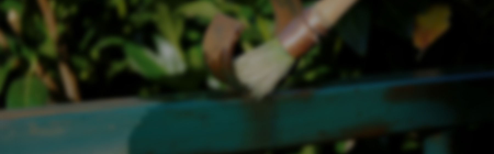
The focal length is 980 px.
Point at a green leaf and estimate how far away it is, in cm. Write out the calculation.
Position in the image: (143, 61)
Edge pixels: (124, 45), (163, 77)
Size in the image = sqrt((163 - 124)**2 + (77 - 45)**2) = 50 px
Actual size ~ 5.4 cm
Depth = focal length * actual size / size in the image = 980 * 5.4 / 50 = 105.8 cm
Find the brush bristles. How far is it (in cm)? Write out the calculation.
Position in the image: (263, 68)
Edge pixels: (243, 84), (284, 49)
Size in the image = sqrt((284 - 243)**2 + (84 - 49)**2) = 54 px
Actual size ~ 4.2 cm
Depth = focal length * actual size / size in the image = 980 * 4.2 / 54 = 76.2 cm
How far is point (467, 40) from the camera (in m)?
1.111
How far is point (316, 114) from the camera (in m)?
0.843
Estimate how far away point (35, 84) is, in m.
1.008
